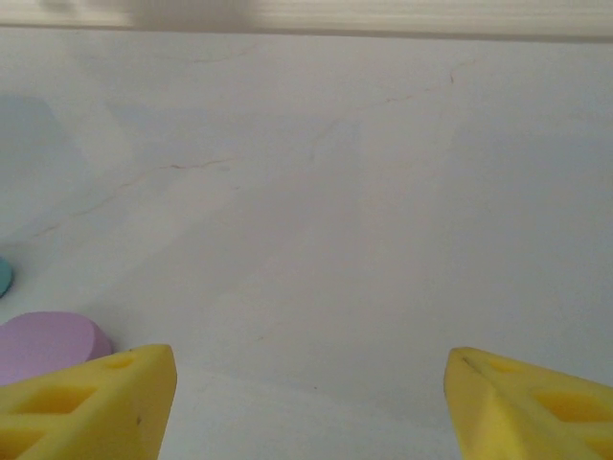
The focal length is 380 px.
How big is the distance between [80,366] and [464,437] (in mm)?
85

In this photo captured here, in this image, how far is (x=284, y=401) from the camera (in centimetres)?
18.0

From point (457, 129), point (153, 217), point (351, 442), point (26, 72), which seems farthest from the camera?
point (26, 72)

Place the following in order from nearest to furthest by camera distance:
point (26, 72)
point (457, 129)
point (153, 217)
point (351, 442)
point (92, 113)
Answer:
point (351, 442)
point (153, 217)
point (457, 129)
point (92, 113)
point (26, 72)

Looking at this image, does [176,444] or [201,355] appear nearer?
[176,444]

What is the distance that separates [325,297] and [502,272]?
0.102 metres

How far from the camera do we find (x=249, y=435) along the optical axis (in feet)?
0.562

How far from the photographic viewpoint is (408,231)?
0.237 meters

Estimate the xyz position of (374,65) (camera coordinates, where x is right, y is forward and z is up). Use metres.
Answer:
(0.068, 0.364, 0.160)

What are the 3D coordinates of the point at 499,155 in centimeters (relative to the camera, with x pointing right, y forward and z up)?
(14.2, 27.3, 5.4)

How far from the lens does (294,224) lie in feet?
0.815

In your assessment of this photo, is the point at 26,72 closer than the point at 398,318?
No

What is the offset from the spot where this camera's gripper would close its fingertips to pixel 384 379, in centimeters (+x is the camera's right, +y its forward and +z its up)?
(3.7, 8.8, -3.9)

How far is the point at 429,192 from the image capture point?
0.843 ft

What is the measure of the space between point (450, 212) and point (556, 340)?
94 millimetres

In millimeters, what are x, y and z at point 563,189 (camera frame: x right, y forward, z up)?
(172, 248, 27)

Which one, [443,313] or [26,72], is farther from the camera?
[26,72]

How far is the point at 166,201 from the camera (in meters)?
0.272

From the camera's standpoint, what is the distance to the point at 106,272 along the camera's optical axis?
237 mm

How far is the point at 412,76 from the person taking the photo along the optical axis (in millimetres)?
348

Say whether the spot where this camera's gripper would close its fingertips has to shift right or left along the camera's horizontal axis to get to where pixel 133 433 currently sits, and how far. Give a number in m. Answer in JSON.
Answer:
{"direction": "left", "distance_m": 0.035}

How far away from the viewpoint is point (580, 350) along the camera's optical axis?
0.182 m

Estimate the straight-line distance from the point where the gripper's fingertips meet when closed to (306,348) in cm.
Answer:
10.5

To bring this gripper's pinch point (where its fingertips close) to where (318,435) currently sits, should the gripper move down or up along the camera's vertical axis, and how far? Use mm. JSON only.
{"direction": "down", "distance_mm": 59}

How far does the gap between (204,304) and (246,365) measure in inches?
1.81

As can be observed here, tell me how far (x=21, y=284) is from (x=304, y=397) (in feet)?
0.635

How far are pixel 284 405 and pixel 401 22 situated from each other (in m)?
0.400
